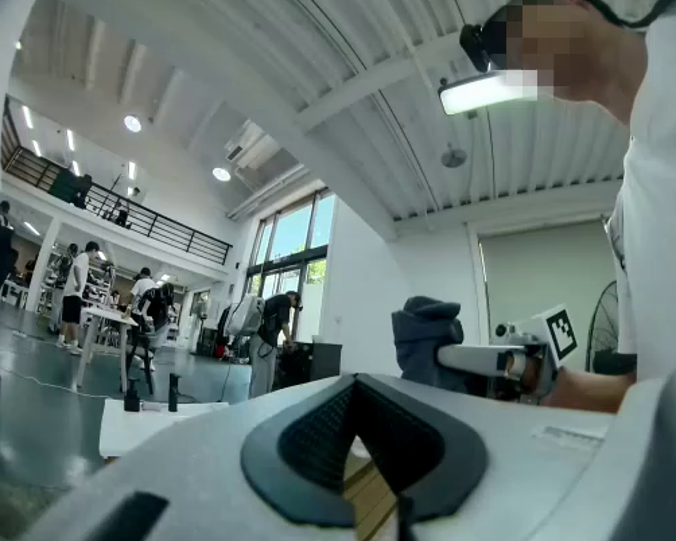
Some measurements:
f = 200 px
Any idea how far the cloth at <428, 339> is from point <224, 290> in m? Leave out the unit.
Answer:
6.93
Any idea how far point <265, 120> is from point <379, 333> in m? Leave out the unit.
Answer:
2.63
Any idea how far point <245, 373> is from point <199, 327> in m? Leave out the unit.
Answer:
2.68
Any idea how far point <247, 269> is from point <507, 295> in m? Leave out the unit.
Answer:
6.13
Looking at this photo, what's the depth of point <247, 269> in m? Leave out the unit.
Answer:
5.85
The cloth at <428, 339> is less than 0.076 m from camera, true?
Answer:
nope
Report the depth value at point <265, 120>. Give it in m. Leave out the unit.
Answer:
1.33
